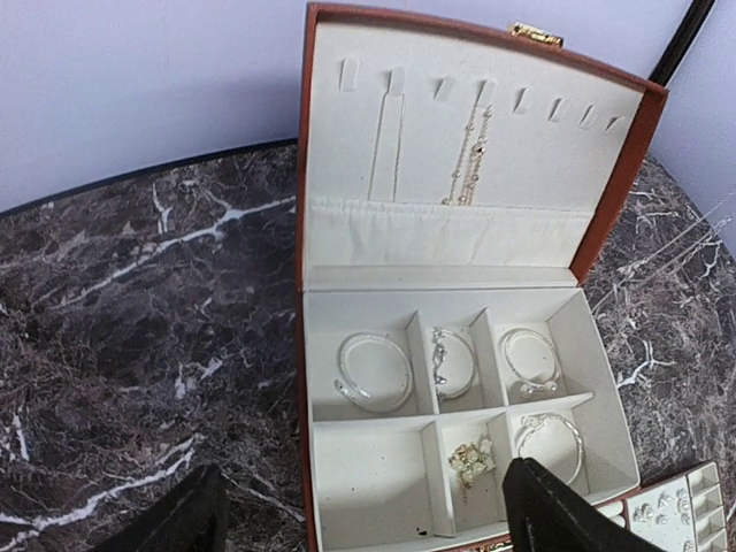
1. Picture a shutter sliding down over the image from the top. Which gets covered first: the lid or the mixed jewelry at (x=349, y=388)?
the lid
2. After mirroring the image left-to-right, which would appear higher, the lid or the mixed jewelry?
the lid
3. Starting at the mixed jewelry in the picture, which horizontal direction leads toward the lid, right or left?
right
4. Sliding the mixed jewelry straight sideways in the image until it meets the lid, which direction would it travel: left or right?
right
